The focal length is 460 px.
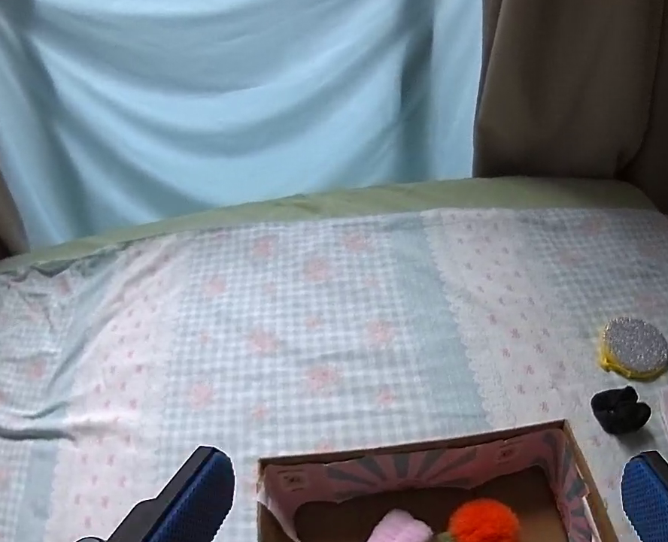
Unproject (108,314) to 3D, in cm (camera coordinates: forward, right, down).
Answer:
(74.9, -40.1, 6.5)

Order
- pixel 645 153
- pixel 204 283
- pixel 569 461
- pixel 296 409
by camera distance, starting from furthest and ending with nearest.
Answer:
pixel 645 153 → pixel 204 283 → pixel 296 409 → pixel 569 461

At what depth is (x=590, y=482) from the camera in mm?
355

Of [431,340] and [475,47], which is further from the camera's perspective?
[475,47]

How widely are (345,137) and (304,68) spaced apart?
0.204 metres

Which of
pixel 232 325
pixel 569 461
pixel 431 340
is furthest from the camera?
pixel 232 325

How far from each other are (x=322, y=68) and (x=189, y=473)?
3.335 feet

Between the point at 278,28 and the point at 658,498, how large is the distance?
1.044 metres

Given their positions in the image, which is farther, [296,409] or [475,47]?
[475,47]

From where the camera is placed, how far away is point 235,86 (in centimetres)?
99.4

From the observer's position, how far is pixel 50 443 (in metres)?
0.565

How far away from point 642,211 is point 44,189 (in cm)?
148.0

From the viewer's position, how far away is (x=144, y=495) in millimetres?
501

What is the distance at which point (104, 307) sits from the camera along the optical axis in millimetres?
760

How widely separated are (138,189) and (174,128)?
202 millimetres

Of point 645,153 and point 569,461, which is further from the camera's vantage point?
point 645,153

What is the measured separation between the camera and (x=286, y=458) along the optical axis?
1.380 feet

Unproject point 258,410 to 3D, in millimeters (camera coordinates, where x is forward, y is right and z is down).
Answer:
(579, -102, 176)

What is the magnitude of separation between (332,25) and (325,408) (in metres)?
0.791

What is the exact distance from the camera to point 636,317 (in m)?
0.607

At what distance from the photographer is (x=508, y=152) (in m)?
0.926

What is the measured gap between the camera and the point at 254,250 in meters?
0.813

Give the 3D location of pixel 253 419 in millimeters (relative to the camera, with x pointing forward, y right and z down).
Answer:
(568, -107, 185)
